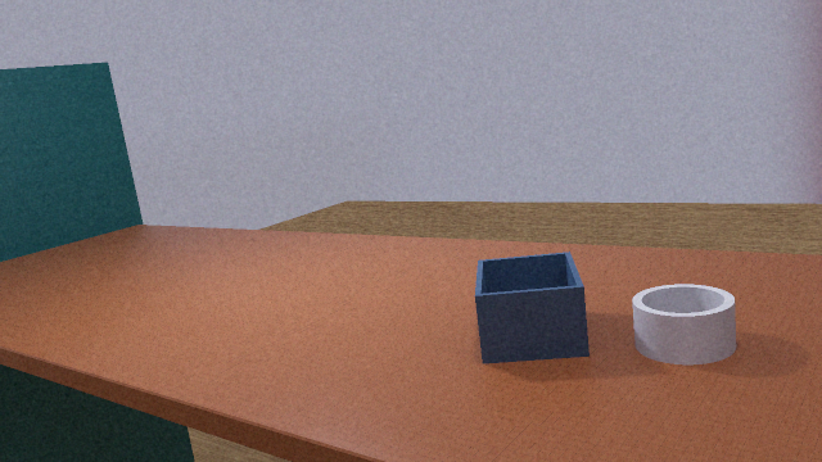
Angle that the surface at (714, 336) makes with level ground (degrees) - 90 deg
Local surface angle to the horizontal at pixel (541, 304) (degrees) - 90 deg
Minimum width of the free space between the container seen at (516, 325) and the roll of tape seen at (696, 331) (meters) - 0.047 m
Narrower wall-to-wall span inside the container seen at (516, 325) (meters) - 0.095 m
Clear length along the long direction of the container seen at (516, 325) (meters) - 0.120 m
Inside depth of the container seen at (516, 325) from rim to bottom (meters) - 0.067 m
